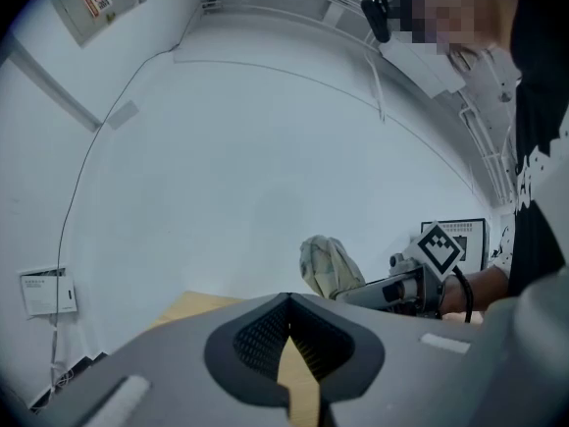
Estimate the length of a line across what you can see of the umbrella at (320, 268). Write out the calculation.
Physical span ≈ 8.0 cm
Endpoints: (302, 278), (348, 255)
Apparent span = √((348 - 302)² + (278 - 255)²) = 51 px
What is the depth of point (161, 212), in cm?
55.6
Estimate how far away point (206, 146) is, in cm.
62.4
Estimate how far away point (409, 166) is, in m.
0.946
